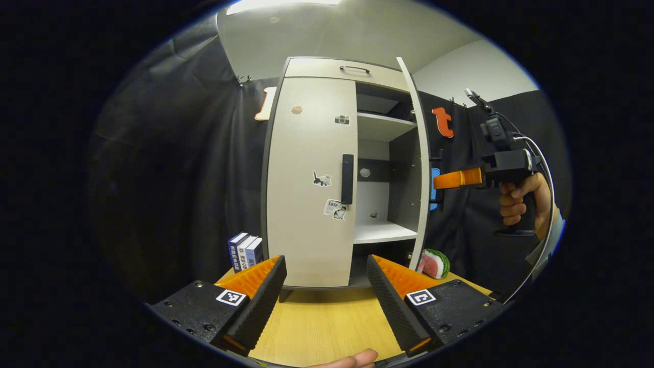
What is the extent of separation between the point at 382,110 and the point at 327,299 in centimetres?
102.2

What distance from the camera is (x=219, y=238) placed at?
70.4 cm

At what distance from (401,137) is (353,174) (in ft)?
1.218

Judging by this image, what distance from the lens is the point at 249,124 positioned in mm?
840

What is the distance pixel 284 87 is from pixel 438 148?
0.945 metres

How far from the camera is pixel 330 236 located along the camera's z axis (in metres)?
0.449

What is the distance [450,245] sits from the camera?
843mm

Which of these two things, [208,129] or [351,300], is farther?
[208,129]

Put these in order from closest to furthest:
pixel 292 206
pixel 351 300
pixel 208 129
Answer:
pixel 292 206 → pixel 351 300 → pixel 208 129

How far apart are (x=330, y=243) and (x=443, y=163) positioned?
0.910 meters

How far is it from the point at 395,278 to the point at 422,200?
0.450m

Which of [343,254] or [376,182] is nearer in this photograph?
[343,254]

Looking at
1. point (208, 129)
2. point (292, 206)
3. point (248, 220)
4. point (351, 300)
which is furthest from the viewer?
point (248, 220)

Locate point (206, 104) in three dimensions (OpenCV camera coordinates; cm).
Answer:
(-56.1, -43.6, 51.8)

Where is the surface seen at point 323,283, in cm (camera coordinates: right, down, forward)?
(-0.9, 37.5, 46.0)

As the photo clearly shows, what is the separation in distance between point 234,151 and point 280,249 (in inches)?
28.44

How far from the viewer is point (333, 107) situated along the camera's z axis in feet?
1.450

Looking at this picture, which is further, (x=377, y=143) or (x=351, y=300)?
(x=377, y=143)

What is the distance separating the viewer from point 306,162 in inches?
17.18

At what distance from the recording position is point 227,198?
2.624ft

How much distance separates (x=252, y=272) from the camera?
0.348ft

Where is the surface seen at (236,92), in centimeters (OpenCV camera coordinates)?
(-58.4, -69.5, 78.3)

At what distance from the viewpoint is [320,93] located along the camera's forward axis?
43.9 cm
